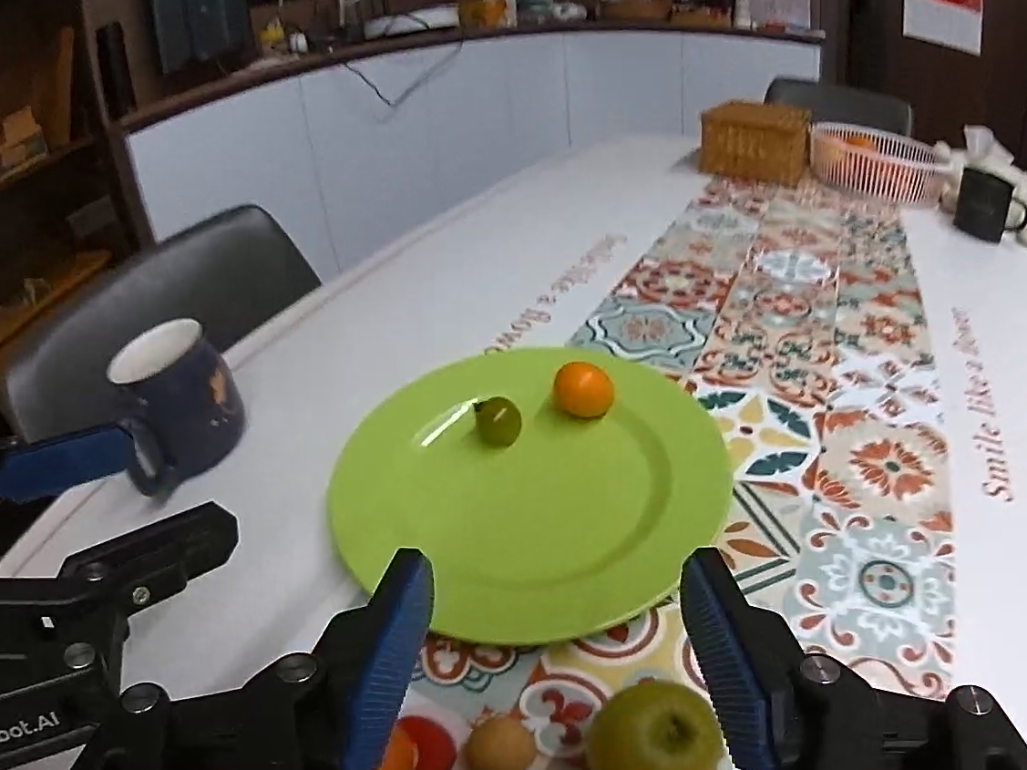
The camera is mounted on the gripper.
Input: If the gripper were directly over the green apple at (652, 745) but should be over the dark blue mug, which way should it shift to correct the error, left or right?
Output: Left
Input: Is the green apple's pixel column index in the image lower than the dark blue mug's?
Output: No
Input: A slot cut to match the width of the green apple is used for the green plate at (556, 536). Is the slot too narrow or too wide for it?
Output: Too narrow
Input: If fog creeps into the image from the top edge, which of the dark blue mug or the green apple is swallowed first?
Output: The dark blue mug
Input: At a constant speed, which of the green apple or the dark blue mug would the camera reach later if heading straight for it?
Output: The dark blue mug
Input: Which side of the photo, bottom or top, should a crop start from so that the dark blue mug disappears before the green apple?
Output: Top
